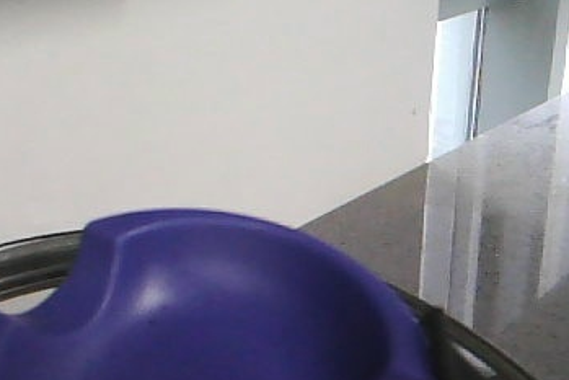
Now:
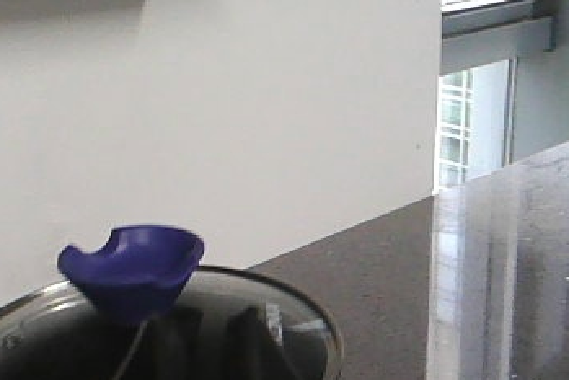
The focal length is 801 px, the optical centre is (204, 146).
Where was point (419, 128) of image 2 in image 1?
[416, 91]
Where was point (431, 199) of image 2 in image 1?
[426, 167]
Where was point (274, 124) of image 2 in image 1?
[272, 95]
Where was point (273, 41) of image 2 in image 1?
[271, 4]
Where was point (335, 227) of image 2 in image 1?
[331, 201]
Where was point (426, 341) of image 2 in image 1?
hidden
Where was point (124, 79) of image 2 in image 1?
[113, 52]
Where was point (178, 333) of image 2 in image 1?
on the gripper
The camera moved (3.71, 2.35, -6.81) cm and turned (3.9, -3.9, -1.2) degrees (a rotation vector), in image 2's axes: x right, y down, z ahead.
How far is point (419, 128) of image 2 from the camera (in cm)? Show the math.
Match in image 1: (416, 91)
Lens distortion: small
Corrected for the turn = (416, 91) rotated by (-3.9, 3.9, 1.2) degrees = (476, 150)
Parallax in x = 476 − 419 = 57 px
Pixels from centre = 476 − 204 = 272 px
Depth = (focal length × move right − pixels from centre × move ahead) ÷ parallax = (801 × 3.71 − 272 × (-6.81)) ÷ 57 = (2971.71 − (-1852.32)) ÷ 57 = 4824.03 ÷ 57 = 84.6 cm
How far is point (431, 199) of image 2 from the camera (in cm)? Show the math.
Match in image 1: (426, 167)
Lens distortion: small
Corrected for the turn = (426, 167) rotated by (-3.9, 3.9, 1.2) degrees = (486, 228)
Parallax in x = 486 − 431 = 55 px
Pixels from centre = 486 − 204 = 282 px
Depth = (focal length × move right − pixels from centre × move ahead) ÷ parallax = (801 × 3.71 − 282 × (-6.81)) ÷ 55 = (2971.71 − (-1920.42)) ÷ 55 = 4892.13 ÷ 55 = 88.9 cm
